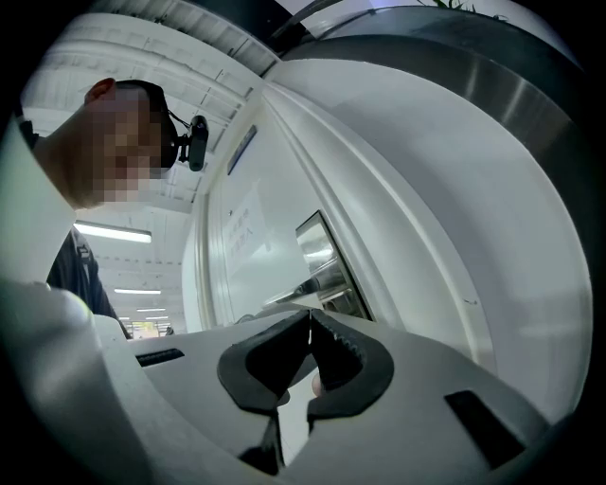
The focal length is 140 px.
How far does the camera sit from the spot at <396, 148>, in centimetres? 16.1 centimetres
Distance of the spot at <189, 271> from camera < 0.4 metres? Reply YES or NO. NO
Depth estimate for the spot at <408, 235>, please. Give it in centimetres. 13.0 centimetres
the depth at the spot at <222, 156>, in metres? 0.756 metres
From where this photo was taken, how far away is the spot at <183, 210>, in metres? 1.341 metres
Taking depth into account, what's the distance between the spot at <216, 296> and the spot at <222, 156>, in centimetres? 82.6 centimetres
